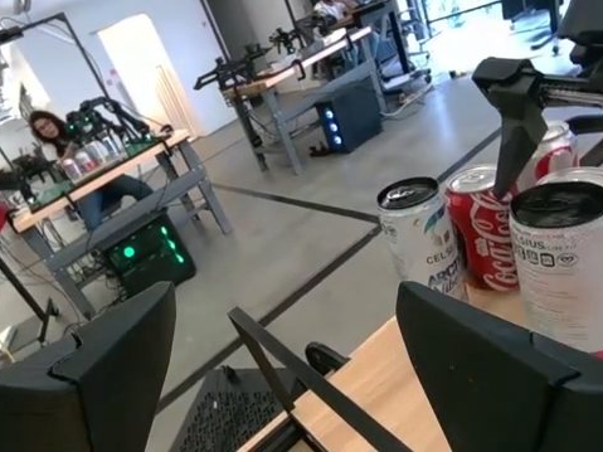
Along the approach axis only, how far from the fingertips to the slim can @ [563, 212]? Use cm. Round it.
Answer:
16 cm
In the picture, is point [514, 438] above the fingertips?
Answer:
no
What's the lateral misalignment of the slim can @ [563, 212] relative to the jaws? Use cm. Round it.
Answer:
right 20 cm
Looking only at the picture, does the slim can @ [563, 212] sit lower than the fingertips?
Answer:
no
